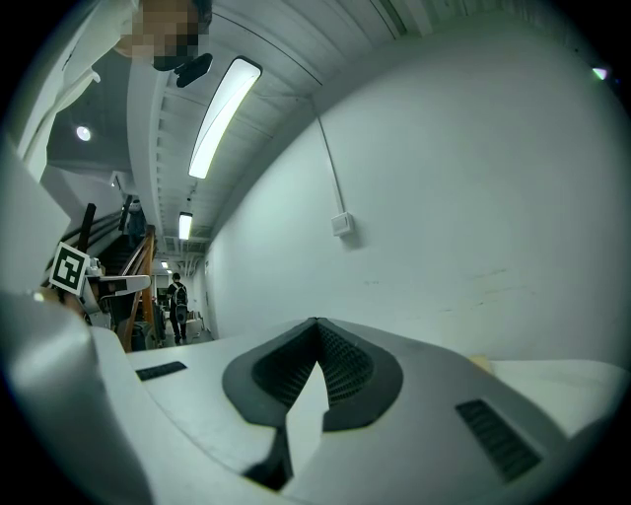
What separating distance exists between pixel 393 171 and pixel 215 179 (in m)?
2.261

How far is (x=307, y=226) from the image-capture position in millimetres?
861

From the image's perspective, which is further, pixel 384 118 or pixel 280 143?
pixel 280 143

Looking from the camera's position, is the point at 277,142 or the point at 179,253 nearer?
the point at 277,142

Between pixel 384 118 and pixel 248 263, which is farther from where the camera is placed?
pixel 248 263

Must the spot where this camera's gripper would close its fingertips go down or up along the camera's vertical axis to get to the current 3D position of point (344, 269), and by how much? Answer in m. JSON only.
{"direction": "down", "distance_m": 0.046}

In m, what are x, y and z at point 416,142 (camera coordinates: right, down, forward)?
(0.398, -0.430, 0.468)

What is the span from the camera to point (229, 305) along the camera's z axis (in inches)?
73.81

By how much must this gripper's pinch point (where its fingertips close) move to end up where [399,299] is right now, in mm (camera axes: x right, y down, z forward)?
(308, 138, 394)

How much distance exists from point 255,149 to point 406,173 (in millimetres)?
1675

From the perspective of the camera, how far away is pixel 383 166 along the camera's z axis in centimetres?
56.9

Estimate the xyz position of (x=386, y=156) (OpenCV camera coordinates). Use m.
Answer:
(0.296, -0.399, 0.557)

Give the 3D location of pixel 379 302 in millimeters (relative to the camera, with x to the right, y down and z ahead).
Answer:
(240, 216, 553)

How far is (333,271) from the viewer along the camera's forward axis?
28.17 inches

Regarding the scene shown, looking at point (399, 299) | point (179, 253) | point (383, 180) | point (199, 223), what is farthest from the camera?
point (179, 253)

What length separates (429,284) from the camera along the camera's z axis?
1.434 ft

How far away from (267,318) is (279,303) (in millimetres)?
247

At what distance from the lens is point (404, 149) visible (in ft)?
1.649

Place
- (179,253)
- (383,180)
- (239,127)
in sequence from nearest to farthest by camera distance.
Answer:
(383,180) → (239,127) → (179,253)

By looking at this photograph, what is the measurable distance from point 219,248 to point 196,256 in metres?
2.635

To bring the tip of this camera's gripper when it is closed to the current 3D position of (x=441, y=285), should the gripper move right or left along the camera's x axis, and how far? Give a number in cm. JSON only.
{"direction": "right", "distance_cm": 41.6}

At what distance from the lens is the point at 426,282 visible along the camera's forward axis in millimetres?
444

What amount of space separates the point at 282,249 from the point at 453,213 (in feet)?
3.106

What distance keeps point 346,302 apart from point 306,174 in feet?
2.614

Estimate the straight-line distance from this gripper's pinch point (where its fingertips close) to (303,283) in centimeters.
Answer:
77.0

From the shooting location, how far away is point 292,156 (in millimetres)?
1034

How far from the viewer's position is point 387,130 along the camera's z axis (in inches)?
21.58
